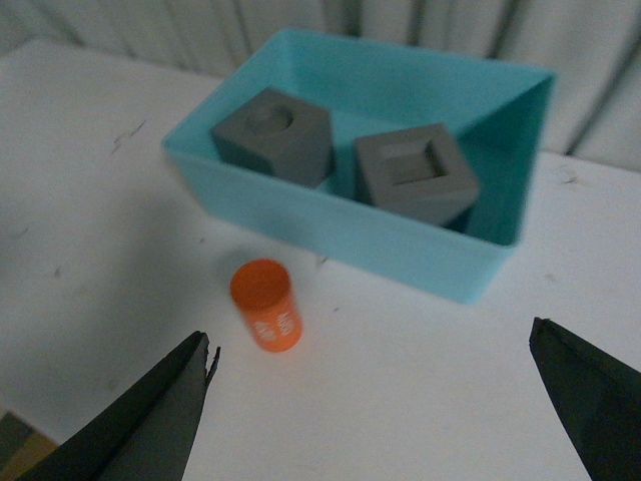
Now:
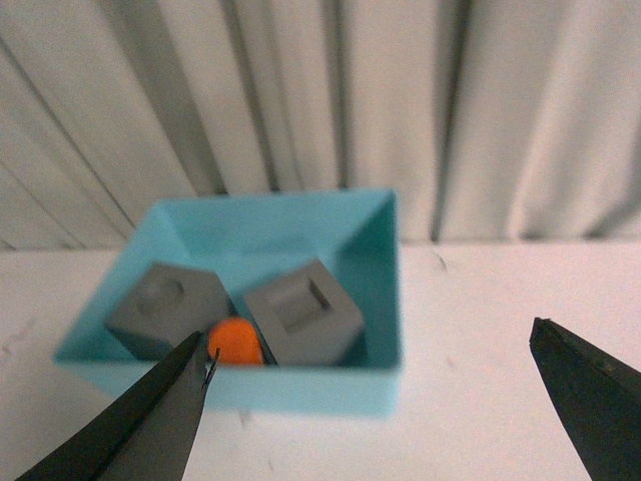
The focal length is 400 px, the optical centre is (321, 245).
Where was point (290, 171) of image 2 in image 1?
[442, 19]
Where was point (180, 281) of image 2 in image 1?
[292, 110]
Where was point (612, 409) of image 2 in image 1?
on the gripper
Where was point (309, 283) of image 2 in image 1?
[429, 148]
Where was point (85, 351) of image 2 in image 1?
[190, 148]
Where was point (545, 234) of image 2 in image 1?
out of view
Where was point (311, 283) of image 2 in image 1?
[431, 148]
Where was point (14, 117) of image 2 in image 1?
out of view
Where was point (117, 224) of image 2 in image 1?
[236, 49]
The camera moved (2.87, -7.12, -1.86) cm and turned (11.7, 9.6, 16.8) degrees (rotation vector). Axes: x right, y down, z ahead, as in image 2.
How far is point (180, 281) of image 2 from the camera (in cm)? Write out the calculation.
In image 1: (292, 110)
Lens distortion: small
Corrected for the turn = (292, 110) rotated by (-11.7, -9.6, -16.8) degrees = (201, 216)
Parallax in y = 216 - 281 = -65 px
Pixels from centre = 216 - 245 = -29 px
Depth = (focal length × move down - pixels from centre × move ahead) / parallax = (400 × (-7.12) - (-29) × (-1.86)) / (-65) = (-2848 - 53.94) / (-65) = -2901.94 / (-65) = 44.6 cm
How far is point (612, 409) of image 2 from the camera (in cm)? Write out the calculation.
In image 1: it moves with the camera, so can't triangulate
Depth by eye ≈ 7.5 cm
